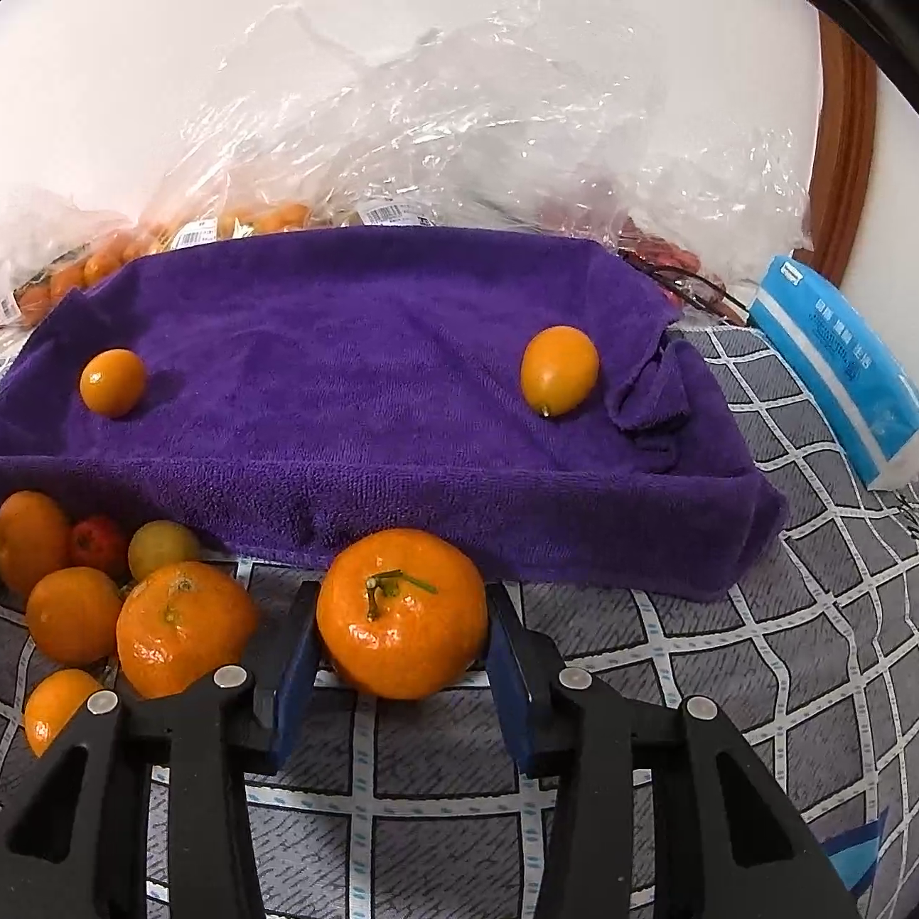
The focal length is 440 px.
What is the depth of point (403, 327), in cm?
21.5
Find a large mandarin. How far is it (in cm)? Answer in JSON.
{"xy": [400, 611], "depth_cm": 9.1}
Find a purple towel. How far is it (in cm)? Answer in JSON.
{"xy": [360, 399], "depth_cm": 18.0}
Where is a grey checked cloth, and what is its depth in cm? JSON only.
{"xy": [748, 676], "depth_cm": 9.3}
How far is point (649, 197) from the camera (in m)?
0.276
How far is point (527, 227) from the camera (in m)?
0.257
